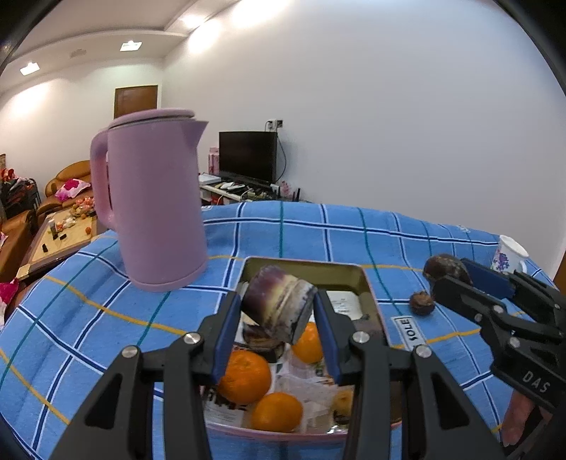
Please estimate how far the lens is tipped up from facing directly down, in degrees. 65
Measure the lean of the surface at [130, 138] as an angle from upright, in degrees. 1
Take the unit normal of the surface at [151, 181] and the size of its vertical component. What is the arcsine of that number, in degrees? 1
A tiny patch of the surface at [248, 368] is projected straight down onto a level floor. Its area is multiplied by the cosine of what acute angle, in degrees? 9
